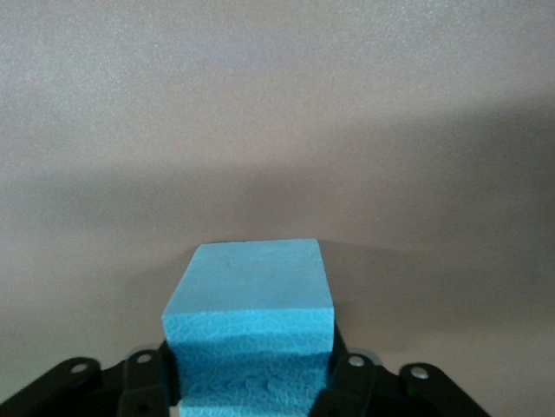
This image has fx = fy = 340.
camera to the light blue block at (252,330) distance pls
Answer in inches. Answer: About 4.7 inches.
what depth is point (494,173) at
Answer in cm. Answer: 14.8 centimetres or so.
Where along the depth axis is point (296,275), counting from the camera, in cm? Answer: It's 13.7 centimetres away.
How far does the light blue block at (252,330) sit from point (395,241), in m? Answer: Around 0.082 metres.
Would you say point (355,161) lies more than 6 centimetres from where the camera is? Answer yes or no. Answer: yes
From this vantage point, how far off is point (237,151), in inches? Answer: Somewhere near 6.1 inches.
